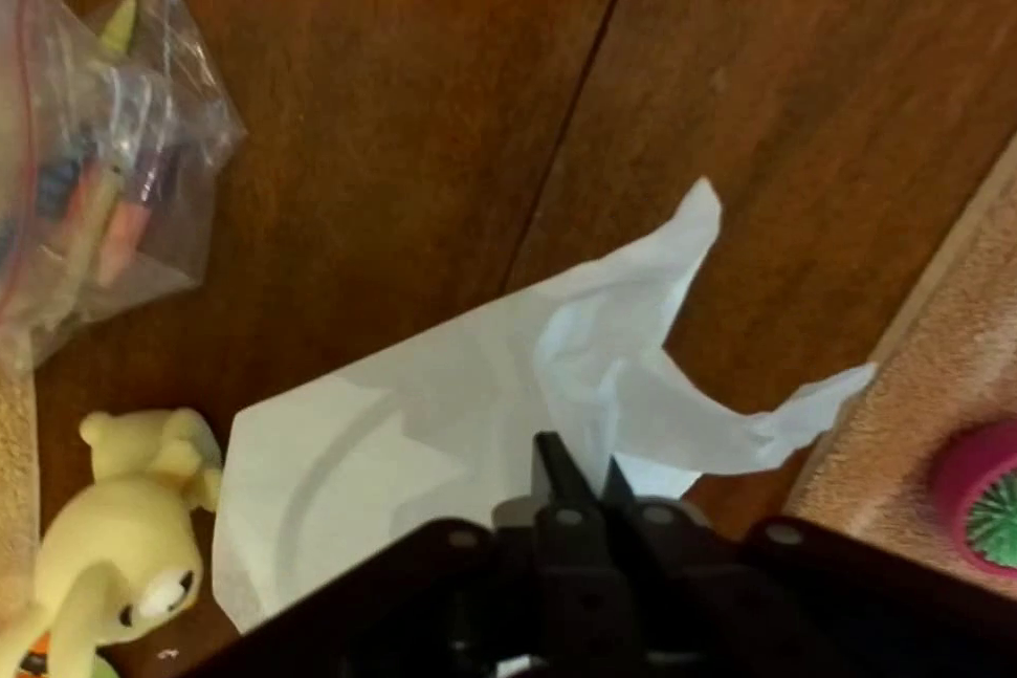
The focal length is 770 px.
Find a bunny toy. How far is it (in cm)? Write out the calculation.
Pixel: (120, 559)
Edges: (36, 561), (171, 618)
Span in pixels = √((171 − 36)² + (618 − 561)²) = 147 px
Real span ≈ 4.8 cm
Distance from the camera = focal length × real span ÷ span in pixels = 770 × 4.8 ÷ 147 = 25.1 cm
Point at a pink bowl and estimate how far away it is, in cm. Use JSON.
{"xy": [1010, 443], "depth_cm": 28.1}
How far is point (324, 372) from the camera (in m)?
0.31
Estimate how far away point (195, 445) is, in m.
0.28
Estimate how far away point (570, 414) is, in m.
0.17
